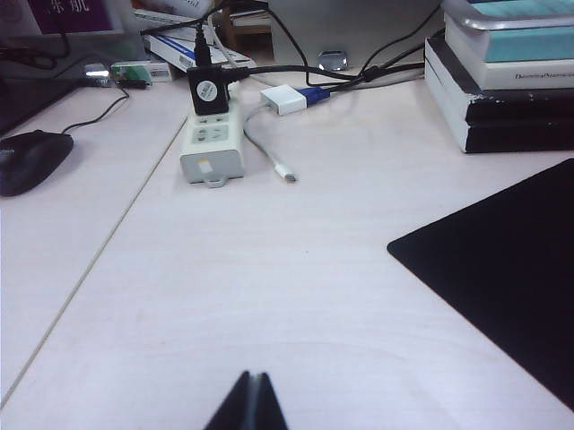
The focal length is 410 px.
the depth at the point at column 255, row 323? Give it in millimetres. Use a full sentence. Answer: From the viewpoint of this photo, the point at column 255, row 323 is 254 mm away.
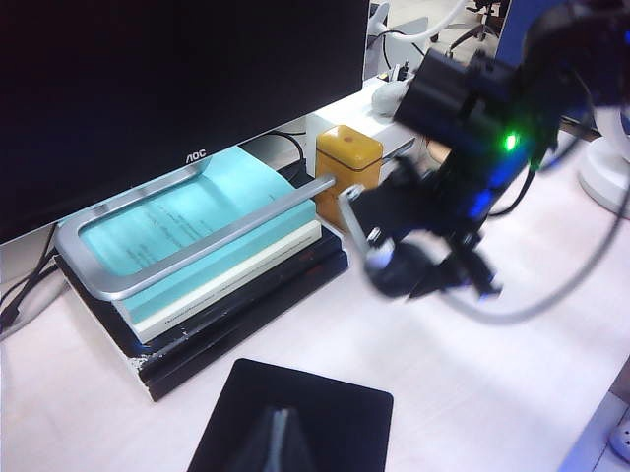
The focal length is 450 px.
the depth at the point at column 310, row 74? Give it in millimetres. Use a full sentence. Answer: From the viewpoint of this photo, the point at column 310, row 74 is 518 mm away.
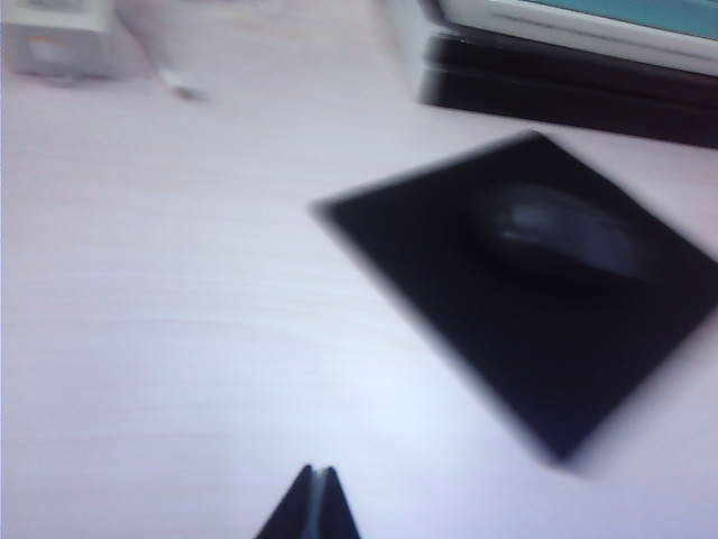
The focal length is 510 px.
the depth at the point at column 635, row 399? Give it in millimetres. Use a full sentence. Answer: From the viewpoint of this photo, the point at column 635, row 399 is 244 mm away.
